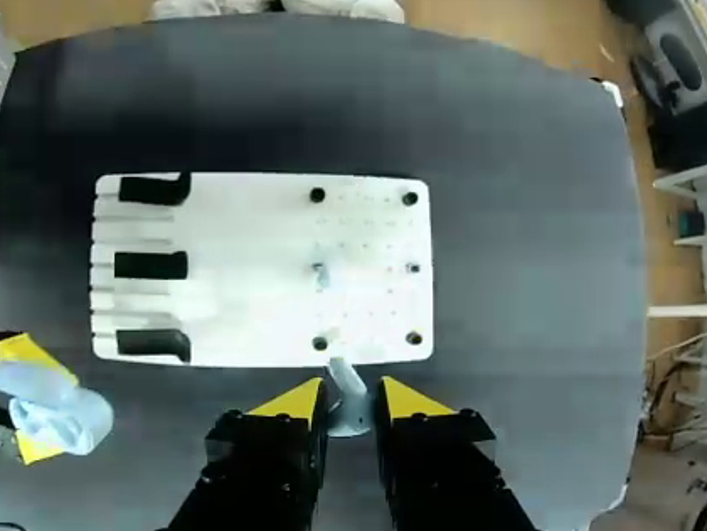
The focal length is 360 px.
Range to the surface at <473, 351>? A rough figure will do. The surface at <473, 351> sits about 0.32 m away.
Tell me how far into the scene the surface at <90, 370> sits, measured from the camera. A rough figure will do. 0.25 m or so.
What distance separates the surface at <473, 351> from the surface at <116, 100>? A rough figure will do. About 0.42 m, straight-line.
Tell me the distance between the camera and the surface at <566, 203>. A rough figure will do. The surface at <566, 203> sits about 0.36 m away.
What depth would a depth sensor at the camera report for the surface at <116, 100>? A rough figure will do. 0.26 m or so.
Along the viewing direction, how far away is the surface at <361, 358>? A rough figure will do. Approximately 0.29 m.
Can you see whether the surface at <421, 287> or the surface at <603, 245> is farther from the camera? That's the surface at <603, 245>.
